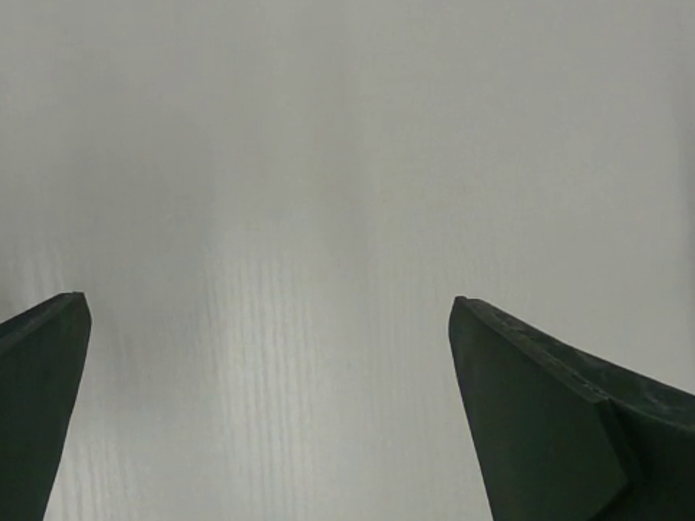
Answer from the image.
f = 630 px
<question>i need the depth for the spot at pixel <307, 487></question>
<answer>about 27.3 cm</answer>
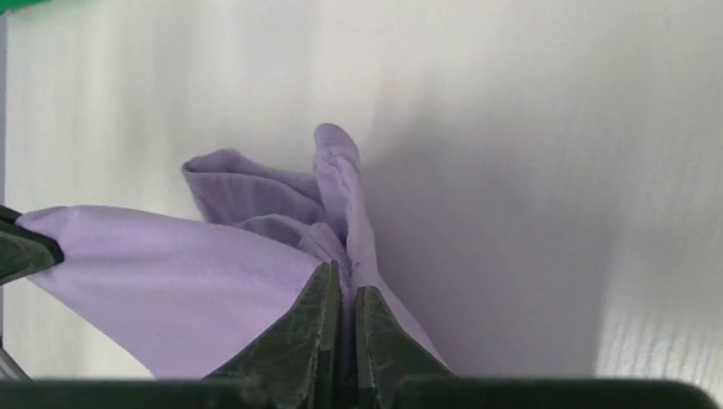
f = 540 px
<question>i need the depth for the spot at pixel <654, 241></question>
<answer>about 20.4 cm</answer>
